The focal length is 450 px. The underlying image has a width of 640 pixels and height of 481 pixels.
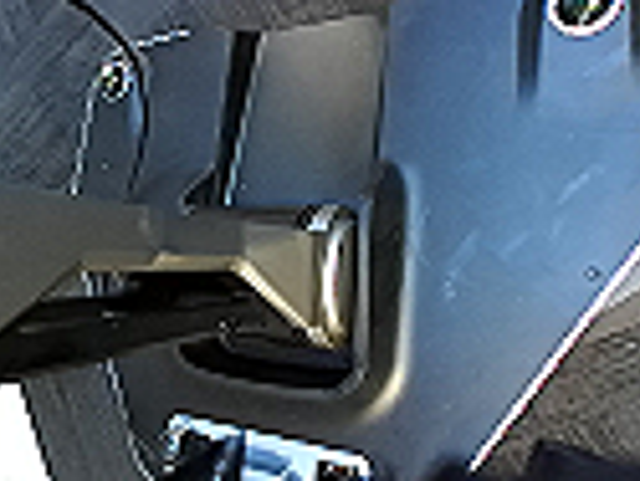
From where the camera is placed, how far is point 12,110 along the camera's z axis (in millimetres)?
1134

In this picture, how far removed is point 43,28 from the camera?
1.098m

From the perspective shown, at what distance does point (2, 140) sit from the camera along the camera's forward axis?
1.149m

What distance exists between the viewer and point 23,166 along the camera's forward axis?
1.119m

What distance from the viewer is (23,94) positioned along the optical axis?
3.682ft
